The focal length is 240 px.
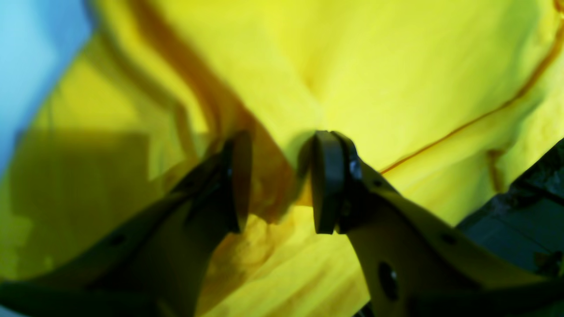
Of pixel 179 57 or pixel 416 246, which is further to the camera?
pixel 179 57

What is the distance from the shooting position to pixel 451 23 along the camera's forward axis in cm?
15.5

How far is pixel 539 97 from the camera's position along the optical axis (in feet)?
0.74

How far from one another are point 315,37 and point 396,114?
7.7 cm

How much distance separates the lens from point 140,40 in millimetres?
95

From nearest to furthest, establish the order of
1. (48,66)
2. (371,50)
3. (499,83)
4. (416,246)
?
(416,246), (48,66), (371,50), (499,83)

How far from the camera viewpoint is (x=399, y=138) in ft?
0.55

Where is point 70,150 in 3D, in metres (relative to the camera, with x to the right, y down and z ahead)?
(-0.087, -0.003, 0.099)

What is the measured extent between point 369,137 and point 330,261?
0.09 meters

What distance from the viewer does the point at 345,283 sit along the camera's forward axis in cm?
18.9

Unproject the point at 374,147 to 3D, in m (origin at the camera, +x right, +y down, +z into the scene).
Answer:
(0.062, -0.008, 0.161)

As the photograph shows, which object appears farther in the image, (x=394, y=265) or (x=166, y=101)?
(x=166, y=101)

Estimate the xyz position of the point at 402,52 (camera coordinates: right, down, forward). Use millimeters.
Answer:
(74, -65, 146)

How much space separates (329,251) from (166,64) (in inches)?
5.95

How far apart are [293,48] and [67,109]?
0.10m

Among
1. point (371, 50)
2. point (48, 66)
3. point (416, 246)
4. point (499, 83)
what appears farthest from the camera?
point (499, 83)

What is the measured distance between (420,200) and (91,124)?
0.22 meters

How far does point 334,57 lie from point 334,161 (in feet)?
0.23

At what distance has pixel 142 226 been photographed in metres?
0.06

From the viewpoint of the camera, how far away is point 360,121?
0.491 ft

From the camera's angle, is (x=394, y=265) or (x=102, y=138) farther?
(x=102, y=138)

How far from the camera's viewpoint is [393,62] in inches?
5.75

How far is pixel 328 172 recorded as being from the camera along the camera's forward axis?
0.291 feet
